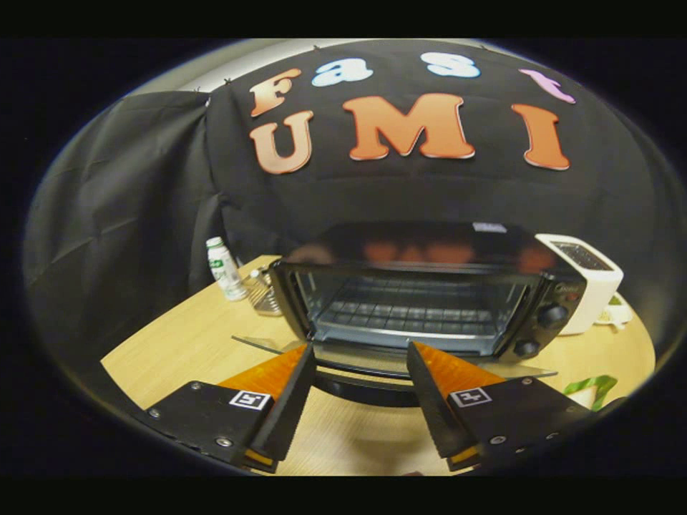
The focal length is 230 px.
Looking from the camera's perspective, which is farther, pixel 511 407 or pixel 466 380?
pixel 466 380

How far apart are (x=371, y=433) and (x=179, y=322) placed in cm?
53.5

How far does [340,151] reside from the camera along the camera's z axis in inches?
29.40

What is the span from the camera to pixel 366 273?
0.23 m

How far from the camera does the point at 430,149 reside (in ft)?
2.05

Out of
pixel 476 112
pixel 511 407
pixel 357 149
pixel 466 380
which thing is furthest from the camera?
pixel 357 149

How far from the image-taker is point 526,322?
16.8cm

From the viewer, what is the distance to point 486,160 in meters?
0.56

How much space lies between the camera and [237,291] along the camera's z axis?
52.5 cm

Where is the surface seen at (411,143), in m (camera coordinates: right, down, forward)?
(0.206, -0.420, 0.641)

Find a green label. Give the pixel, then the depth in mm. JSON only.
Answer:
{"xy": [225, 268], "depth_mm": 513}

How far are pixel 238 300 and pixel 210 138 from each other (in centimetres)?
101.9

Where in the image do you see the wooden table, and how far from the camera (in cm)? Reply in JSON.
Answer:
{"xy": [183, 350], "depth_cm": 36.3}

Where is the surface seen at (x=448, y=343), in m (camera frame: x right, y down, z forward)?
(0.132, 0.126, 0.258)

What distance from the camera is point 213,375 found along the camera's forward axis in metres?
0.30

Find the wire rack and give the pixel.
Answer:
[408, 307]

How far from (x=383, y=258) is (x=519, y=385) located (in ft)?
0.64

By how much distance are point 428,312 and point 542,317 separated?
196mm

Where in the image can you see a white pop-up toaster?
(596, 297)

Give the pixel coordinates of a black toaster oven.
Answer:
(427, 250)

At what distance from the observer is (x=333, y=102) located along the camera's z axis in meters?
0.67

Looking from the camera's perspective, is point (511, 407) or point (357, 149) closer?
point (511, 407)
